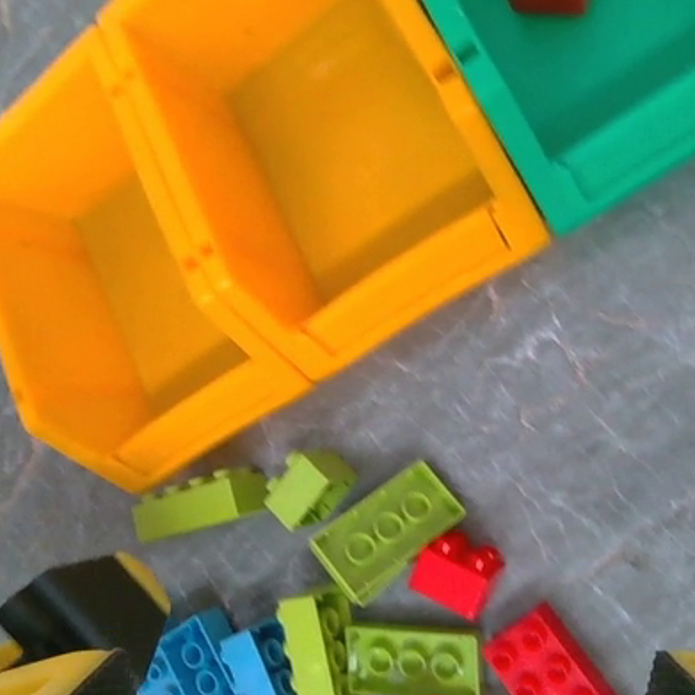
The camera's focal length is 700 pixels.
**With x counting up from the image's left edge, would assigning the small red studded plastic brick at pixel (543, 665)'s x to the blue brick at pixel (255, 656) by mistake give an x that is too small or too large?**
too large

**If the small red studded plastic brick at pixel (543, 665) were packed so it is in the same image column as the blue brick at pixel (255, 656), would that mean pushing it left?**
yes

